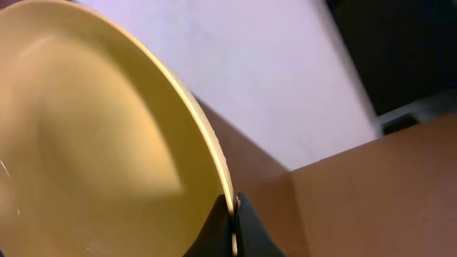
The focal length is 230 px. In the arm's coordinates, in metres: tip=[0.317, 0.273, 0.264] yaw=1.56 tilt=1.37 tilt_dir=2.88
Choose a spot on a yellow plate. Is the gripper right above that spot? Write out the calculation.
Yellow plate: pixel (115, 178)
Going straight down, the gripper lands at: (141, 244)
Gap right in the picture ~ -0.028 m
Gap up in the picture ~ 0.026 m
Picture right, in the arm's axes = (cos(yaw), sin(yaw)) = (cos(1.56), sin(1.56)) = (0.011, 1.000)
Picture up, in the arm's axes = (-sin(yaw), cos(yaw)) = (-1.000, 0.011)
Move = gap right * picture right + gap up * picture up = -0.028 * (0.011, 1.000) + 0.026 * (-1.000, 0.011) = (-0.026, -0.028) m
New position = tip + move = (0.317, 0.273) + (-0.026, -0.028) = (0.291, 0.245) m
Length of the move = sqrt((-0.026)**2 + (-0.028)**2) = 0.038 m
Lined up (within 0.02 m)? 0.038 >= 0.02, so no
